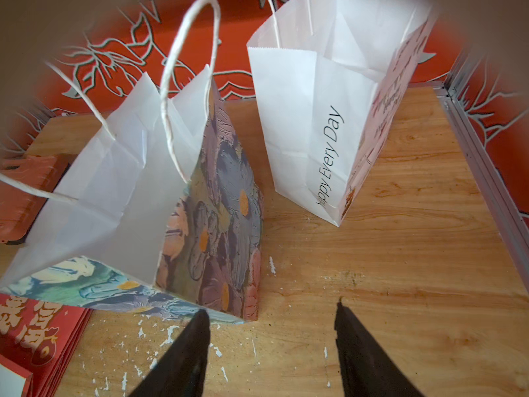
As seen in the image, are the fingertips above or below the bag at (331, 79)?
below
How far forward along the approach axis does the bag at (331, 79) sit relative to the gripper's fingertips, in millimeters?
177 millimeters
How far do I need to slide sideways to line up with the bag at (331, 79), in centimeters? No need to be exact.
5 centimeters to the right
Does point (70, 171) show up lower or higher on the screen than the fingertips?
higher
